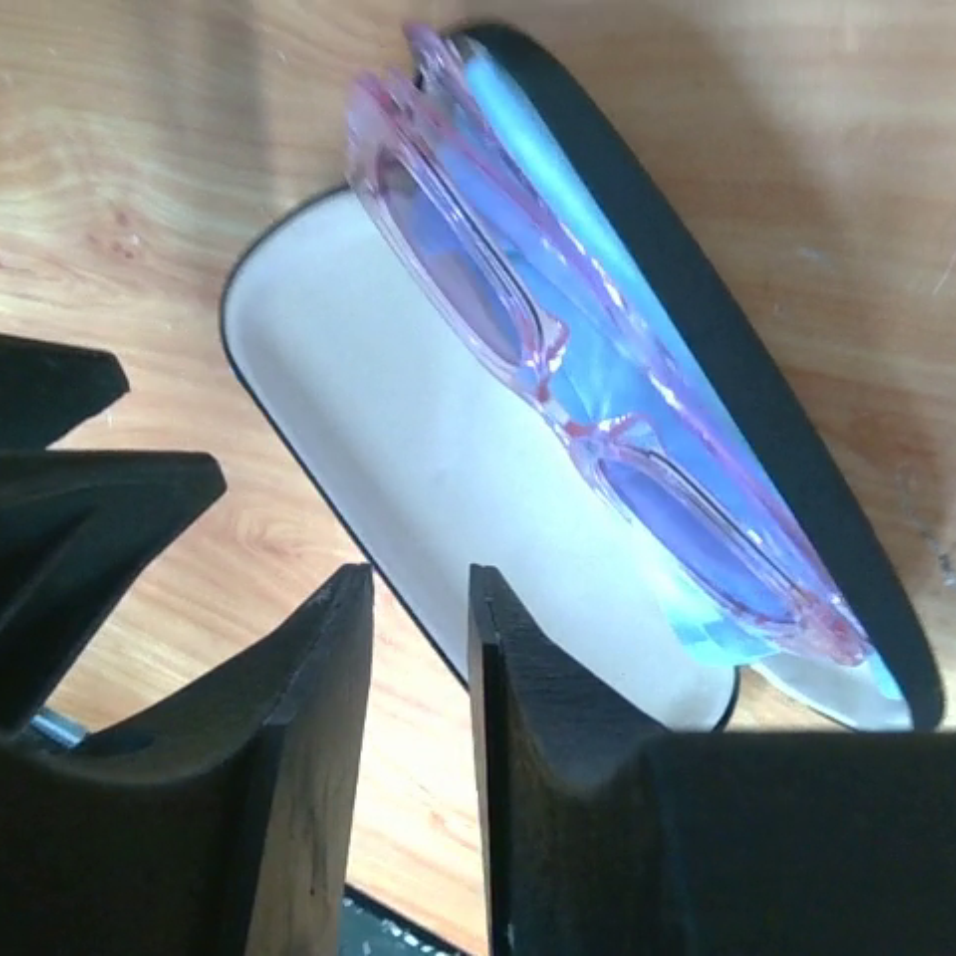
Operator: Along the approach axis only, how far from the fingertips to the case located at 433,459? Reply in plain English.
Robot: The approach-axis offset between the TCP and the case located at 433,459 is 6.8 cm.
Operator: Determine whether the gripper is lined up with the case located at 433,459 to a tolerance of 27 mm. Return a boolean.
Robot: false
